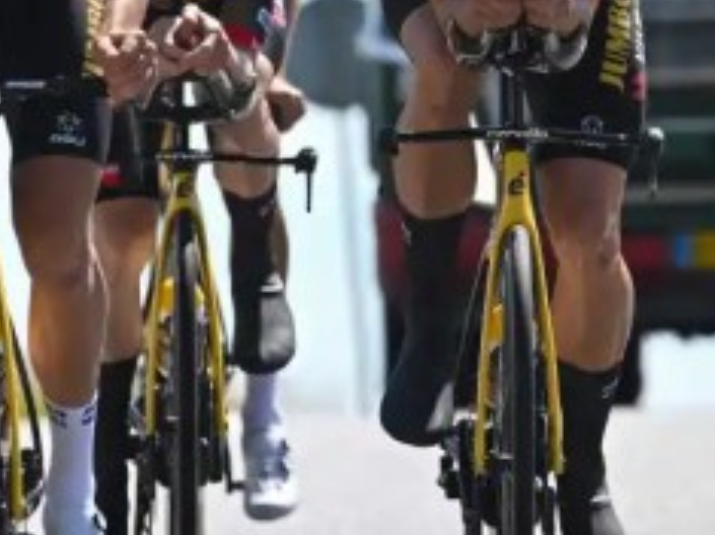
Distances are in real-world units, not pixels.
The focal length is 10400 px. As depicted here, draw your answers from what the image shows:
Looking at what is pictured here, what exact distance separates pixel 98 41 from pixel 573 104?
2835mm

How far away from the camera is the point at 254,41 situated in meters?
23.6

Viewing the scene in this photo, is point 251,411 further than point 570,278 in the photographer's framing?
Yes

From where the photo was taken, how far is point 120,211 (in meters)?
22.9

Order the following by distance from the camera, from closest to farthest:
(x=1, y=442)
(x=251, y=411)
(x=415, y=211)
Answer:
(x=1, y=442), (x=415, y=211), (x=251, y=411)

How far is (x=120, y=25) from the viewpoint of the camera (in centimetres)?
1745

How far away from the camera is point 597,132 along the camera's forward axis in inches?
754

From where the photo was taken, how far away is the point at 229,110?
72.1ft

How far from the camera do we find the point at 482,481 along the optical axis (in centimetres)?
1852

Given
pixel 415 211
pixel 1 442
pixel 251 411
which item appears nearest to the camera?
pixel 1 442

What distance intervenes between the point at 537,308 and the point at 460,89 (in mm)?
1419

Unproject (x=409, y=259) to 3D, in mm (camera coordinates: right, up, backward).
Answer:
(103, 15, -20731)

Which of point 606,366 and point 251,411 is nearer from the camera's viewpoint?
point 606,366

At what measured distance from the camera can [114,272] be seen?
22870mm

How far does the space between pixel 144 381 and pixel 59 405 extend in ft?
9.14

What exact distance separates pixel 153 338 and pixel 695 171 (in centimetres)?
1736

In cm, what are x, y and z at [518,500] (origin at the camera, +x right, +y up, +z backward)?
(28, -40, -1797)

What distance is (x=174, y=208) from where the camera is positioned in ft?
73.6

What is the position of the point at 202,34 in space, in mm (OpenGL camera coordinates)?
(-259, 388, -17340)

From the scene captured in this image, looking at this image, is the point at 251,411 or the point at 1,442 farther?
the point at 251,411

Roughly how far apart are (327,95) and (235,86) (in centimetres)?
1809

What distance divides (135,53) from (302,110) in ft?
24.0

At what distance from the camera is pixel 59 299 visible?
61.6 ft
